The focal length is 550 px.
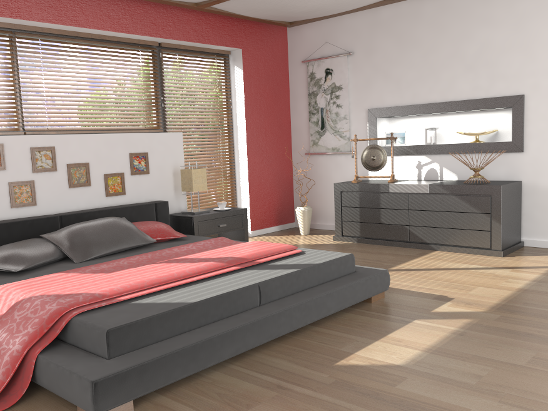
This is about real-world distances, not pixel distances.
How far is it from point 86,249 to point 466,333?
2.47 metres

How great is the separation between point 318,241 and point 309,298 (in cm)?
281

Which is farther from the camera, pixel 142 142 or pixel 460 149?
pixel 460 149

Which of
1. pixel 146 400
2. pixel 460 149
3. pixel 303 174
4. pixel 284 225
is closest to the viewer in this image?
pixel 146 400

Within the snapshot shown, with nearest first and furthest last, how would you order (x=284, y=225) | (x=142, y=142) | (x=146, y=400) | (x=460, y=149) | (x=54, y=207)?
(x=146, y=400) < (x=54, y=207) < (x=142, y=142) < (x=460, y=149) < (x=284, y=225)

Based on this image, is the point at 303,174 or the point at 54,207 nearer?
the point at 54,207

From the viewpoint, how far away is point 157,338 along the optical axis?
8.03ft

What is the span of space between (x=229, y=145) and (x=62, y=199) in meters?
2.27

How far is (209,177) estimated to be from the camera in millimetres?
6099

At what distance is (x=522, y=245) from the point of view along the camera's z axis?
509cm

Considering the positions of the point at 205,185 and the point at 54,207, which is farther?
the point at 205,185

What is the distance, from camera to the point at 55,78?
4.73 metres

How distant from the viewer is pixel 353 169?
20.7 feet

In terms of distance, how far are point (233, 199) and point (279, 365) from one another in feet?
12.9

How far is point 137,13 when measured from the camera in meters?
5.11

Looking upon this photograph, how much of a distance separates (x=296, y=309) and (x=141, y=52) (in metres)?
3.53

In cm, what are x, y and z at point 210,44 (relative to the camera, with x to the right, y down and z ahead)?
(-66, -168, 579)

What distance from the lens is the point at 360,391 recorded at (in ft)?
7.55

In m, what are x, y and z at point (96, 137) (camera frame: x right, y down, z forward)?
(-1.53, -0.58, 4.72)

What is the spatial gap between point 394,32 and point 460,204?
2005 mm

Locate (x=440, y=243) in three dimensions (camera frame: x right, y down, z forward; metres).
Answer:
(1.52, 0.35, 5.11)

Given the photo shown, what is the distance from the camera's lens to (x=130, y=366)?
2.17 meters

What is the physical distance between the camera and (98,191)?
187 inches
